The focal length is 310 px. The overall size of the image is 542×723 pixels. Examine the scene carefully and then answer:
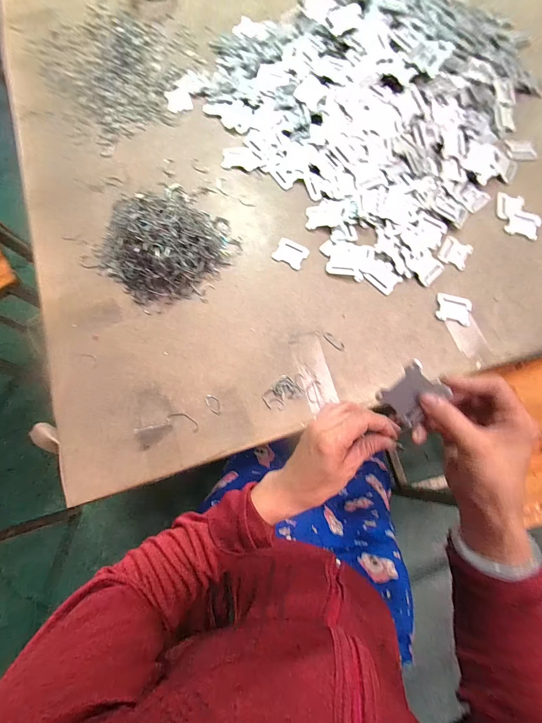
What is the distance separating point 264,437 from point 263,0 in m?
1.02

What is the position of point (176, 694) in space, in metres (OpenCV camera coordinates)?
(-0.057, 0.199, 0.184)

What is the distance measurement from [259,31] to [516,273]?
73.5 cm

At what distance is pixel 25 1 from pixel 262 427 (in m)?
1.13

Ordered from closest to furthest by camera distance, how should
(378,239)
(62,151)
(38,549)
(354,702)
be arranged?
(354,702) → (378,239) → (62,151) → (38,549)

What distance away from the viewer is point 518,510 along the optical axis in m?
0.25

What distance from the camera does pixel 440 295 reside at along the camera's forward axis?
1.635 ft

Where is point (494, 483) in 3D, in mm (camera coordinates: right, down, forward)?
(175, 95, 240)

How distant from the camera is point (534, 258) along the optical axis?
1.708ft

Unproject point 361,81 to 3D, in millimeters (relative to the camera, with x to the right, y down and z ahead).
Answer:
(160, -494, 542)

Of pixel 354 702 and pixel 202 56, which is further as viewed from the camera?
pixel 202 56

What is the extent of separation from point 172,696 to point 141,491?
1140mm

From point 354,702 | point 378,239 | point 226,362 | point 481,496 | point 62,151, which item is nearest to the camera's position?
point 354,702

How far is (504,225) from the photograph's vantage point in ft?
1.75

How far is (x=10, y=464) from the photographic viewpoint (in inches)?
47.95

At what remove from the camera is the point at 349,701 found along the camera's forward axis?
205mm

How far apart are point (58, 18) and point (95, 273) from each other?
685mm

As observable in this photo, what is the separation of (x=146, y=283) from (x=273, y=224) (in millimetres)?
241

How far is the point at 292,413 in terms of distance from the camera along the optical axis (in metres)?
0.46

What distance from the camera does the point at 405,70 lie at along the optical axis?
0.53m

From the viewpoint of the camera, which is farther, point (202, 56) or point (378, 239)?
point (202, 56)

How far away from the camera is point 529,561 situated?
251 millimetres

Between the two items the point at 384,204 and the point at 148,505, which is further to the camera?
the point at 148,505
